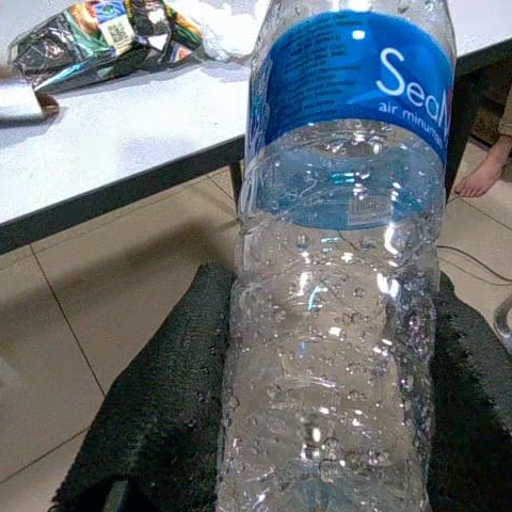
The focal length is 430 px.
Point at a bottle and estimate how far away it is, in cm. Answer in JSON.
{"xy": [325, 427], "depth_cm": 6.1}
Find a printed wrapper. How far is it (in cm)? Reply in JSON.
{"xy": [100, 40], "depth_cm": 28.2}
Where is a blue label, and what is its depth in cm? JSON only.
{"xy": [345, 64], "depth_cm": 8.1}
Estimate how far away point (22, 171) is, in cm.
22.6
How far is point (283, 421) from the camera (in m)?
0.063
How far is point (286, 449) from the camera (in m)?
0.062
